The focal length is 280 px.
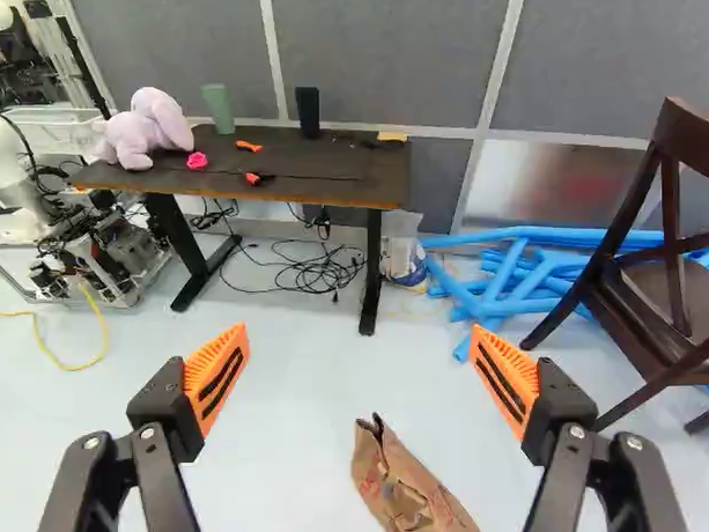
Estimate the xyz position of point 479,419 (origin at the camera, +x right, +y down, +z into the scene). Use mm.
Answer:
(432, 531, 919)

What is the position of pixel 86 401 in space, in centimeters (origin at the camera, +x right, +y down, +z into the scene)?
(-97.4, 49.4, 98.0)

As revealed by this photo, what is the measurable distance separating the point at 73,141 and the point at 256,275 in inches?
35.56

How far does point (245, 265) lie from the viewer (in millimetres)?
1539

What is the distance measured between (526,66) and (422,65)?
373 millimetres

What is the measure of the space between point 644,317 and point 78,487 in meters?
1.02

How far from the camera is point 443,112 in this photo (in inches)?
44.79

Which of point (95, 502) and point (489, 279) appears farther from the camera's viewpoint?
point (489, 279)

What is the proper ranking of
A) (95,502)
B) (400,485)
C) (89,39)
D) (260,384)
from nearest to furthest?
(95,502), (400,485), (260,384), (89,39)

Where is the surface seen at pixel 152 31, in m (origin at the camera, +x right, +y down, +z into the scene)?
(-0.828, -0.958, 1.139)

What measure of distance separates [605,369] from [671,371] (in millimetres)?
559

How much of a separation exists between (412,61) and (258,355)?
129.0cm

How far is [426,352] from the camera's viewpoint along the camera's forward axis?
1.12 metres

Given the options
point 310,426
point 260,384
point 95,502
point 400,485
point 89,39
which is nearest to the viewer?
point 95,502

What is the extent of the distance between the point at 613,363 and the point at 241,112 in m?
1.94

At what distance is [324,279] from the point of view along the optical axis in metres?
1.45

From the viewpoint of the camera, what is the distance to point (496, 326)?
1.11 m

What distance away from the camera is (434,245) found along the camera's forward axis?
4.724 feet

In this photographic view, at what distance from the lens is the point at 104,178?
0.89 m

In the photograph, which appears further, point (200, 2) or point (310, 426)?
point (200, 2)

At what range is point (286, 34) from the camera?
1070mm

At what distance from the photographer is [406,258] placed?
51.18 inches

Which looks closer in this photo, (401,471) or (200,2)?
(401,471)
